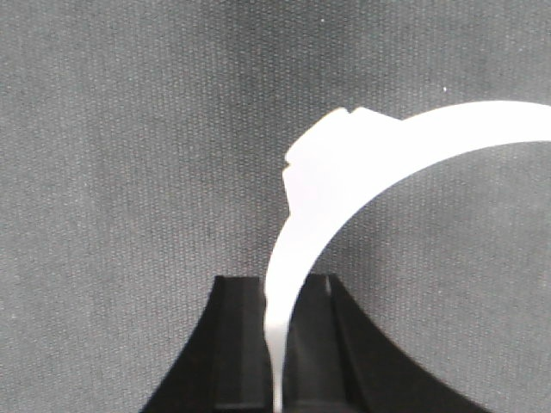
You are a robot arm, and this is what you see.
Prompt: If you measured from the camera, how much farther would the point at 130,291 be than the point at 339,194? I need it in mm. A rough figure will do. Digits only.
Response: 88

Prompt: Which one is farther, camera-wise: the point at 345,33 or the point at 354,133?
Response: point at 345,33

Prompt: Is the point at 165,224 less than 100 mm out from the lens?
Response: no

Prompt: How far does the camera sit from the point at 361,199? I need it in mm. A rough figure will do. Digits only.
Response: 103

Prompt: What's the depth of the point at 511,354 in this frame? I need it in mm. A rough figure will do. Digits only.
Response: 195

